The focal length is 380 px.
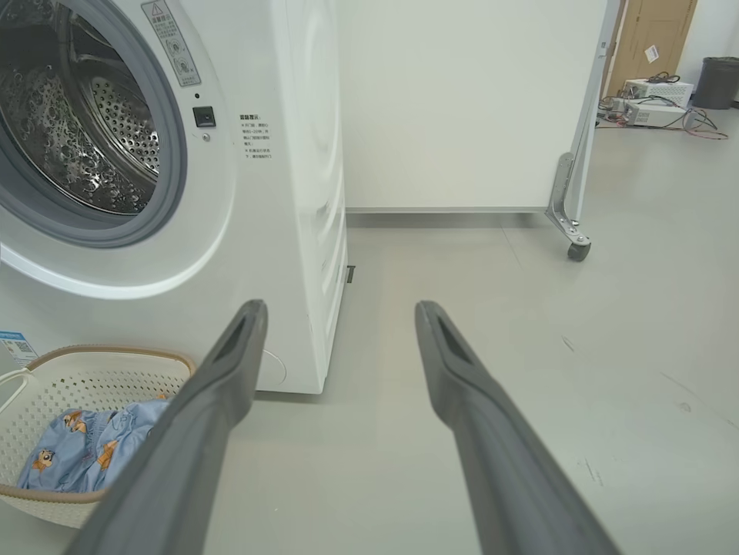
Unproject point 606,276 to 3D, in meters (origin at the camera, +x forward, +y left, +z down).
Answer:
(0.953, -0.559, -0.001)

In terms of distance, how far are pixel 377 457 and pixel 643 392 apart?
0.46 meters

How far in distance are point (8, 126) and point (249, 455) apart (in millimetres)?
596

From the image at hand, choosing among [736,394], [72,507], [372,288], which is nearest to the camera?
[72,507]

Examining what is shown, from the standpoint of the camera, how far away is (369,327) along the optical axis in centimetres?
79.3

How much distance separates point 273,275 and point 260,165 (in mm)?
138

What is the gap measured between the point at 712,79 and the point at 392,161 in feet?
8.15

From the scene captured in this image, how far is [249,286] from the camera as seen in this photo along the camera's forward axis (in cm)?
48.7

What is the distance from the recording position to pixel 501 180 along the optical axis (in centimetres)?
107.0

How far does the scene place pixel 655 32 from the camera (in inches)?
95.39

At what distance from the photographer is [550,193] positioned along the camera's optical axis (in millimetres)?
1086

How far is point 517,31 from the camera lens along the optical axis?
0.88 m

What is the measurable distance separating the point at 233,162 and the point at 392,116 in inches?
26.32

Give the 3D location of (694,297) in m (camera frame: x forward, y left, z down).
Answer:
(0.873, -0.703, 0.046)

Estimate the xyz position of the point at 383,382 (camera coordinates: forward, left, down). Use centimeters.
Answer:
(66.8, -2.4, 18.7)

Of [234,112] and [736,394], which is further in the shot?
[736,394]

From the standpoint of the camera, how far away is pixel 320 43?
0.55 m

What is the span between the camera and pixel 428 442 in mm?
568

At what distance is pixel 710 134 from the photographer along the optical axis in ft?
6.60

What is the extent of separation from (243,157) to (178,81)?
98 millimetres

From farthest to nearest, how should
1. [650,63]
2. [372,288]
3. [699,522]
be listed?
[650,63] → [372,288] → [699,522]

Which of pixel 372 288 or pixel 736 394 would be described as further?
pixel 372 288
